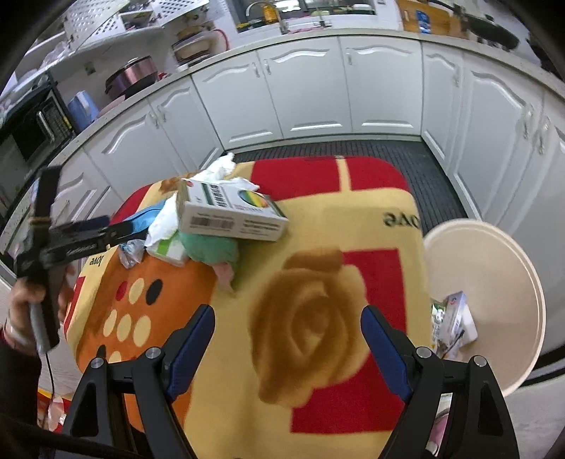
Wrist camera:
Query: Depth check: which is nearer the camera, the point at (438, 169) or the white carton at (230, 212)?
Result: the white carton at (230, 212)
Query: Is the point at (359, 179) at less than 20 cm from the camera? (Y/N)
Result: N
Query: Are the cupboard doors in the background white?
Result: Yes, they are white.
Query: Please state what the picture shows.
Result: The picture shows a kitchen in which black gripper fingers are positioned before a colourful table holding a pile of assorted items, with an open bin beside it.
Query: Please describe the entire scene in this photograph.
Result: A table with a colourful patterned cover stands in a kitchen, with a carton and other crumpled items gathered on it. A round, light-coloured bin containing some rubbish is to the right, and white cabinets line the background beneath a worktop. Black gripper fingers extend into the foreground, while a hand at the left holds a dark device.
